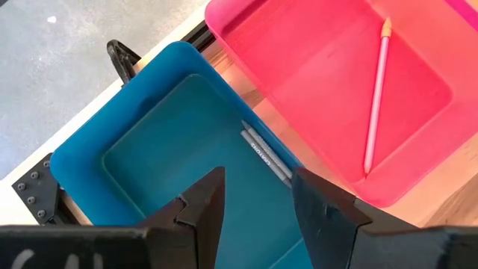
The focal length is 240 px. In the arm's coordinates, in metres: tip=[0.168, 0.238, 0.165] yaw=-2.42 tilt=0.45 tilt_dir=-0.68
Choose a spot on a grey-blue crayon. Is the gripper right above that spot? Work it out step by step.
Grey-blue crayon: pixel (256, 146)
Spot straight below the gripper: (262, 166)
Offset right in the picture: about -0.006 m
Offset up in the picture: about 0.023 m
Picture right, in the arm's axes = (cos(yaw), sin(yaw)) = (cos(-2.42), sin(-2.42)) = (-0.751, -0.661)
Picture up, in the arm's axes = (-sin(yaw), cos(yaw)) = (0.661, -0.751)
Move = offset right * picture right + offset up * picture up = -0.006 * (-0.751, -0.661) + 0.023 * (0.661, -0.751) = (0.020, -0.013) m
New position = tip + move = (0.168, 0.238) + (0.020, -0.013) = (0.188, 0.225) m
Distance to move = sqrt(0.020^2 + (-0.013)^2) = 0.024 m
Lined up (within 0.02 m)? 0.024 >= 0.02, so no
